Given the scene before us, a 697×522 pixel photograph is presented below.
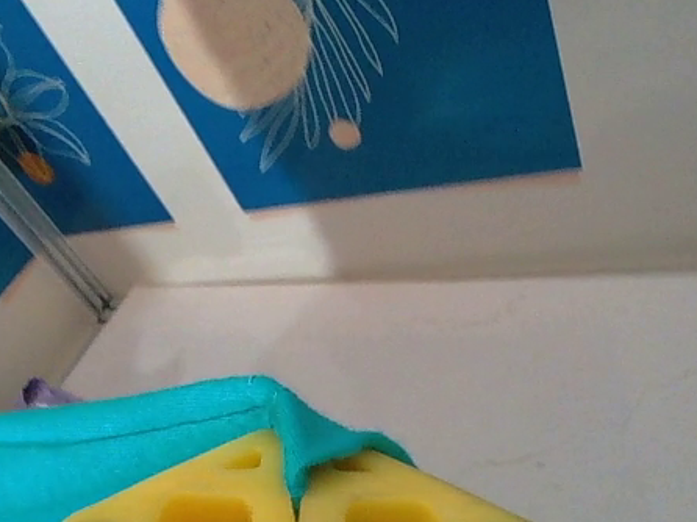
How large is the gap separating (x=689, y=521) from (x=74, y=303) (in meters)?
0.92

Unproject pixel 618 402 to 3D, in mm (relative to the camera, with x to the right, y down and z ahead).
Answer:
(238, 125, 570)

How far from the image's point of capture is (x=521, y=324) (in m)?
0.67

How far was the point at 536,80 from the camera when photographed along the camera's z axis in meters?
0.57

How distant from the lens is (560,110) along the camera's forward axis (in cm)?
58.0

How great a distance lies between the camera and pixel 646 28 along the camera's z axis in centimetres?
50.8

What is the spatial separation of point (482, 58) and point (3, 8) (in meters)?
0.55

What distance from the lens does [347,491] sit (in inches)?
2.86

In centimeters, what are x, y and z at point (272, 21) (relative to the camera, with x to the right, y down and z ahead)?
(-7.5, -23.7, 59.4)

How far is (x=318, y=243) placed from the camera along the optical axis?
0.81 m

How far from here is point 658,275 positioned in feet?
2.14

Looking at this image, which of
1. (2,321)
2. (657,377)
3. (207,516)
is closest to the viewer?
(207,516)

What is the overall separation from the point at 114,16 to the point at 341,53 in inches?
10.20

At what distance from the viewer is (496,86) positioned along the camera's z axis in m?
0.58

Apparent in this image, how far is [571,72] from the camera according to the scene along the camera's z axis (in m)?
0.55

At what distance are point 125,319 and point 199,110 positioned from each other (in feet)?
1.37

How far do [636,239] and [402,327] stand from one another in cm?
26.4

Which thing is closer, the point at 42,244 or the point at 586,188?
the point at 586,188

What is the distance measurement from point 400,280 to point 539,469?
31.2cm

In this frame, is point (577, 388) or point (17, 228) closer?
point (577, 388)

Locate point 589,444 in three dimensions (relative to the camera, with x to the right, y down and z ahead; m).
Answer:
(0.206, 0.157, 0.551)

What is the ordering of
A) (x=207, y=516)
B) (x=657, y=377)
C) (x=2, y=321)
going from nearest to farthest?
(x=207, y=516) < (x=657, y=377) < (x=2, y=321)

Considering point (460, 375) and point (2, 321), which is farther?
point (2, 321)
